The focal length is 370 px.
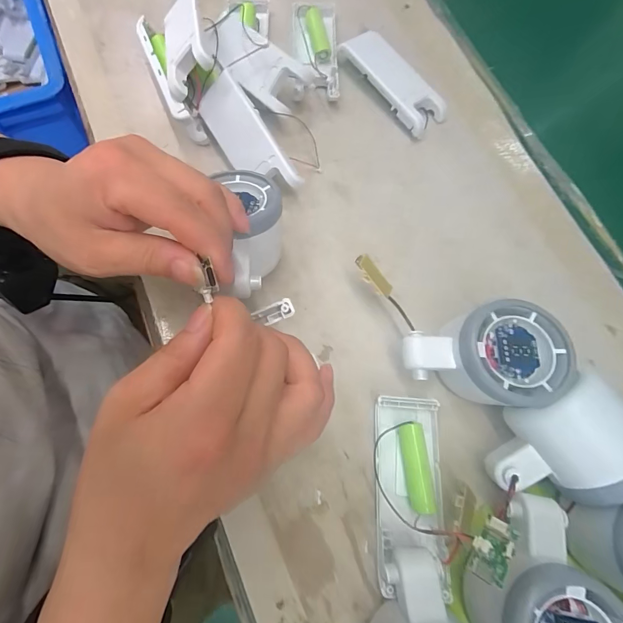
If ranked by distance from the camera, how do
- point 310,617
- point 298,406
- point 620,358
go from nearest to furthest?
point 298,406 → point 310,617 → point 620,358

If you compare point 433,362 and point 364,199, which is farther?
point 364,199

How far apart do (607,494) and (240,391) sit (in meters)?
0.203

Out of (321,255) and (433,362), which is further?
(321,255)

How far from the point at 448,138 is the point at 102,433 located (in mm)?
324

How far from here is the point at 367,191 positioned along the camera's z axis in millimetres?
291

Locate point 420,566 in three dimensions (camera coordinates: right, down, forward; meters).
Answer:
(0.053, 0.129, 0.213)

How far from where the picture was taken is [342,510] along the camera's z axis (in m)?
0.240

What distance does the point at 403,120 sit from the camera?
29.6cm

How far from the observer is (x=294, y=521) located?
0.234 meters

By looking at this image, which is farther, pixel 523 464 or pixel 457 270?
pixel 457 270

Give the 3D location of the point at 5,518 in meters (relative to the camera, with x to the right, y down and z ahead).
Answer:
(-0.140, 0.094, 0.161)

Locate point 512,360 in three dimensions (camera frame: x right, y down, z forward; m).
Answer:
(0.109, 0.024, 0.223)

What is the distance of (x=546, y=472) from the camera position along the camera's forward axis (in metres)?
0.231

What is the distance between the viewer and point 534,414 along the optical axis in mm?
228

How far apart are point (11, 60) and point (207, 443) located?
0.800 meters

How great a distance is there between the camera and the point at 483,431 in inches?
10.42

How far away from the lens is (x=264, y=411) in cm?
14.4

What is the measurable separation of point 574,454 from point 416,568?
0.103 m

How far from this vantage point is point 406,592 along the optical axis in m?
0.208

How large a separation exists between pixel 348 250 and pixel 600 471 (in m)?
0.184

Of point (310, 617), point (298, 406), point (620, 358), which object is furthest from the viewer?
point (620, 358)

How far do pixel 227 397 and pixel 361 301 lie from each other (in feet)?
0.528
